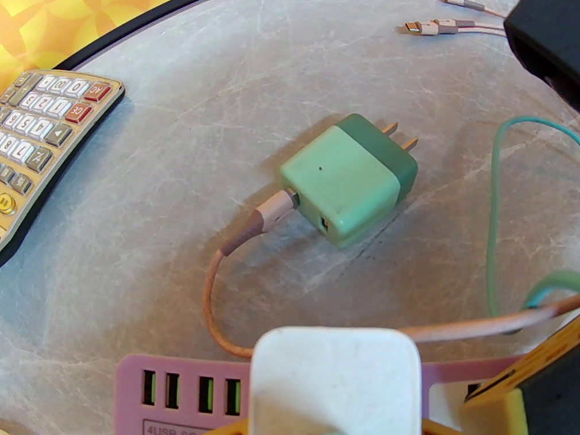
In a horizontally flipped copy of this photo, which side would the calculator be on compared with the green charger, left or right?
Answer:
right
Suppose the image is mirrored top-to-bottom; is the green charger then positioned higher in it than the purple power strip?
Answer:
no
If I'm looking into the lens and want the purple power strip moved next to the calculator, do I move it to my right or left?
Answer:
right
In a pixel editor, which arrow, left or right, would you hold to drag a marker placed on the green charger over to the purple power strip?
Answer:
left
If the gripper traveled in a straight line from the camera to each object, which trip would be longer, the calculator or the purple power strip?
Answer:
the calculator
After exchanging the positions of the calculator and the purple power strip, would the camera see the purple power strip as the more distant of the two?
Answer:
yes
